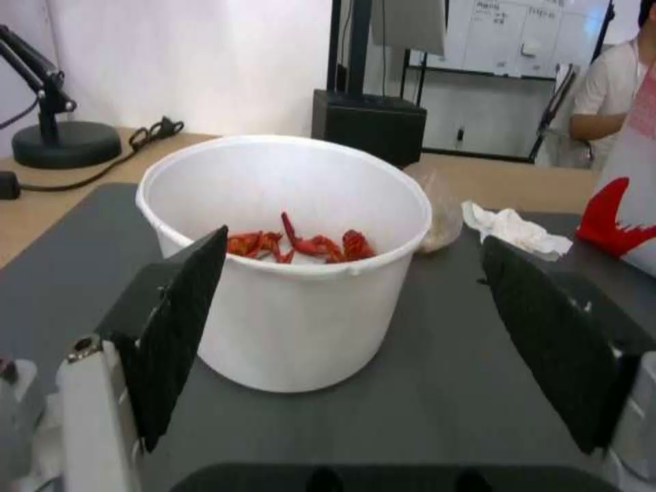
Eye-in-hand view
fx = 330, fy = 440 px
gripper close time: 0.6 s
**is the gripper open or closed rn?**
open

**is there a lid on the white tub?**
No, the tub has no lid on it.

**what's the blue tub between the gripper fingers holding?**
The tub is white, not blue, and it has a few red crayfish-like pieces in it.

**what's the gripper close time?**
The gripper close time is 0.6 s.

**Compute the norm of the vector from point (303, 169) to the crumpled white tissue at pixel (516, 229). Use cm. No need to be exact. Leave out the unit.**
29

**The crumpled white tissue at pixel (516, 229) — depth? Use cm. No need to be exact. Leave out the unit.**
44

**Distance between point (559, 242) and point (470, 221) please
Use cm. No need to be exact. Leave out the unit.**
11

